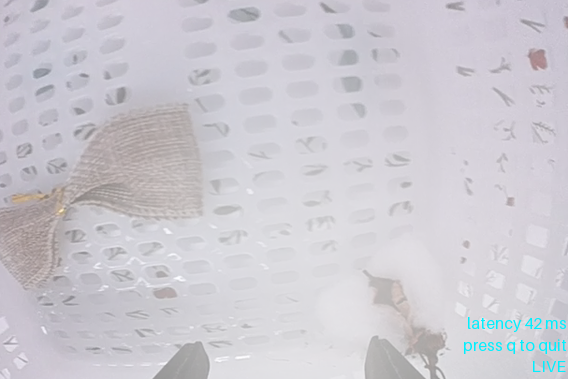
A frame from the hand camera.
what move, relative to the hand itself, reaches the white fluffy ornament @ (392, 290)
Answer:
4.2 cm right, then 0.4 cm up, then 2.7 cm forward
